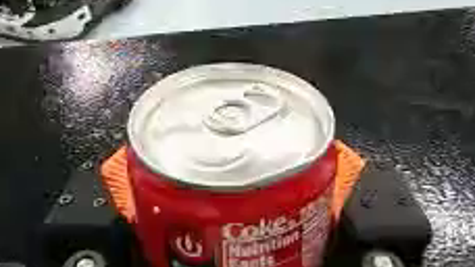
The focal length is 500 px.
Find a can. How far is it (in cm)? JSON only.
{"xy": [232, 142], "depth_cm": 12.6}
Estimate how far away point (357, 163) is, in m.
0.164
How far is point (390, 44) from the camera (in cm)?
36.8
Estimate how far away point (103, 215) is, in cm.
14.0
